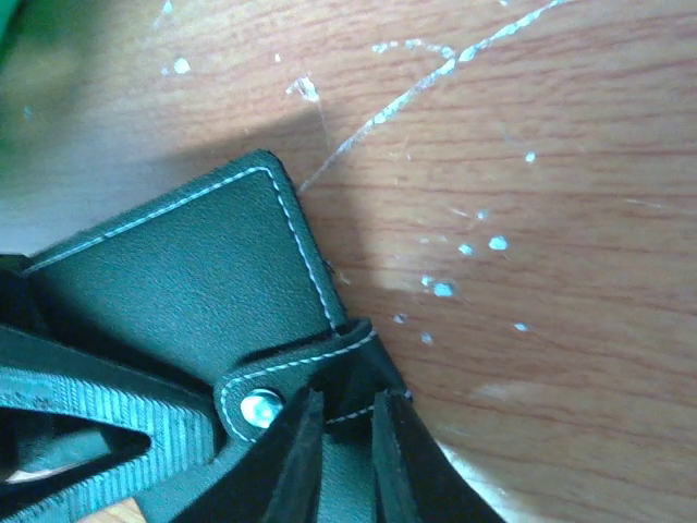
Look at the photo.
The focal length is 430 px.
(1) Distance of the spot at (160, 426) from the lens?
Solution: 10.2 centimeters
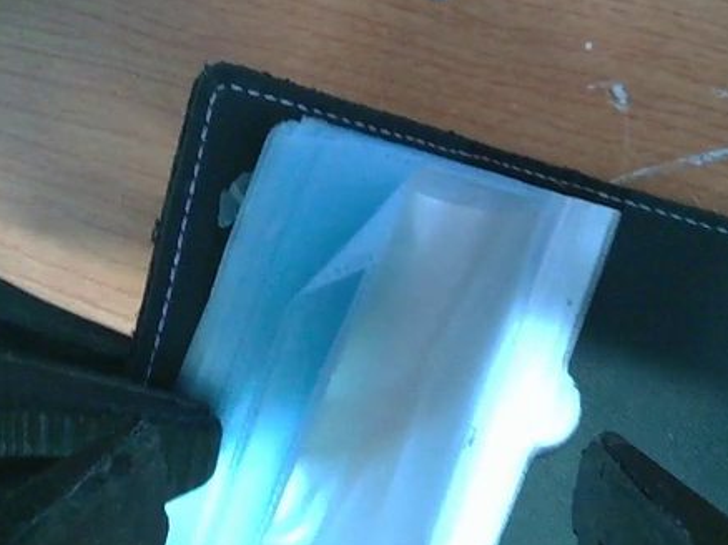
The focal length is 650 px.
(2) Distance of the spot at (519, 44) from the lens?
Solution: 14.6 centimeters
